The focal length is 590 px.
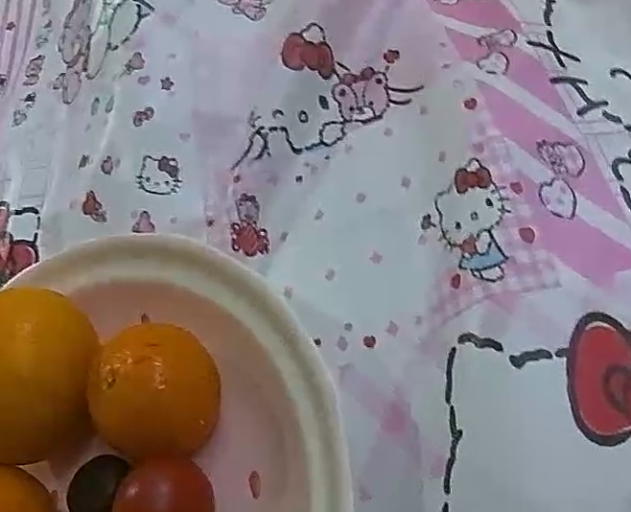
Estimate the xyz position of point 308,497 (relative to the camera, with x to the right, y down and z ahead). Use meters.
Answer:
(-0.001, 0.061, 0.142)

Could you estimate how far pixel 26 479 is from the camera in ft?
0.551

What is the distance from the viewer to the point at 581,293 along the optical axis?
0.140m

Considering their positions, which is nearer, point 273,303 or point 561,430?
point 561,430

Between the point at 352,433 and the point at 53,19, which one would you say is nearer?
the point at 352,433

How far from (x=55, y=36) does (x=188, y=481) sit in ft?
0.954

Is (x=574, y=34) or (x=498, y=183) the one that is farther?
(x=574, y=34)

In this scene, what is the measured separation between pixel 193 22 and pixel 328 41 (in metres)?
0.075

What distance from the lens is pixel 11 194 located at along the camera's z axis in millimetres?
266

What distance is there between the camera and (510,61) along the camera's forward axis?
18.8 centimetres

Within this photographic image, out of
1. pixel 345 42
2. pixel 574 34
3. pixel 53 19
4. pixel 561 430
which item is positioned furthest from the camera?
pixel 53 19

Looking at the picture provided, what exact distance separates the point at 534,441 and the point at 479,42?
13.8 centimetres

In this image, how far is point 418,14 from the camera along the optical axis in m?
0.219

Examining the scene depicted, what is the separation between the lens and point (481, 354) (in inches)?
5.64

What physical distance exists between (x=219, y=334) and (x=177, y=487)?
1.92 inches

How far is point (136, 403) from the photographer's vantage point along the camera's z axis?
0.159 m

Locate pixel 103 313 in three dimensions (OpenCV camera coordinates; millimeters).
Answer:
(-76, 19, 202)

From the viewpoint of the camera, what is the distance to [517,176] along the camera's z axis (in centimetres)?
16.5

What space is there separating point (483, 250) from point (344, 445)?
0.065 meters

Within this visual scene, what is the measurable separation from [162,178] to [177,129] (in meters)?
0.023

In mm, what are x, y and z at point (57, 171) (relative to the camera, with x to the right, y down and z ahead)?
(-117, -44, 258)

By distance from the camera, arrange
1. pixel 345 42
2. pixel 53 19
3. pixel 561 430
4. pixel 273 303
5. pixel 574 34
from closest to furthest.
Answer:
pixel 561 430 < pixel 273 303 < pixel 574 34 < pixel 345 42 < pixel 53 19

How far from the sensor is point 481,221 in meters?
0.162
